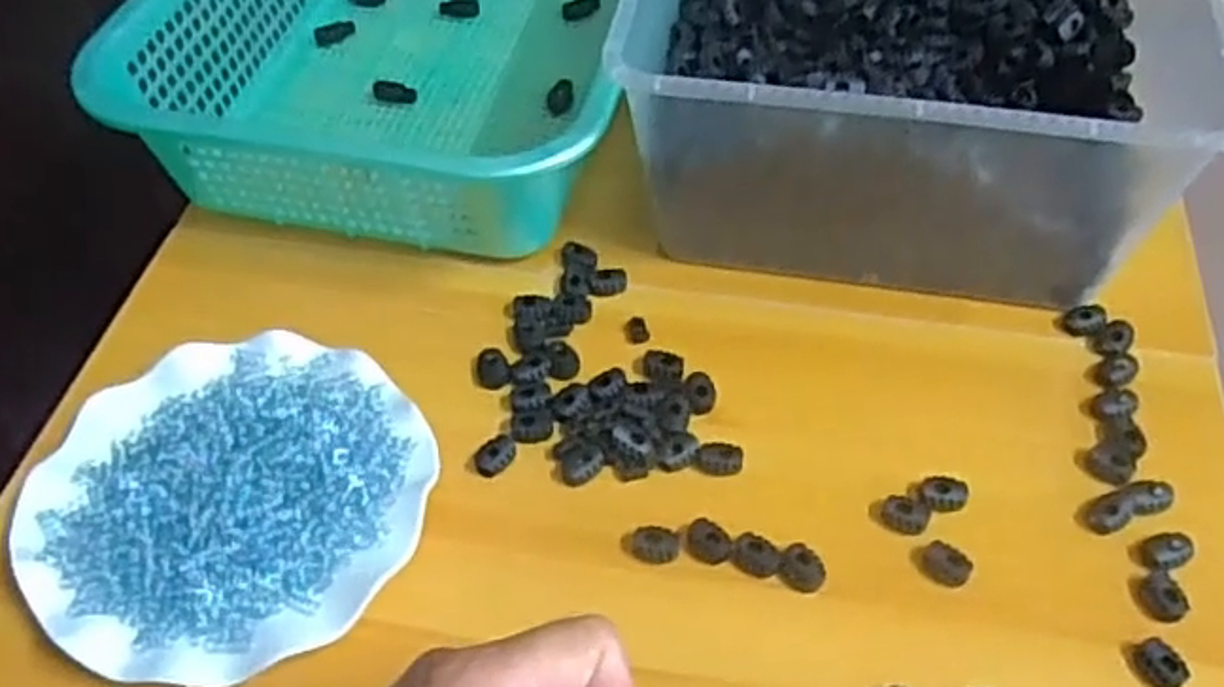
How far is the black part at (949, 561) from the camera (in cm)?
49.4
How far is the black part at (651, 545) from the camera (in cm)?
50.4
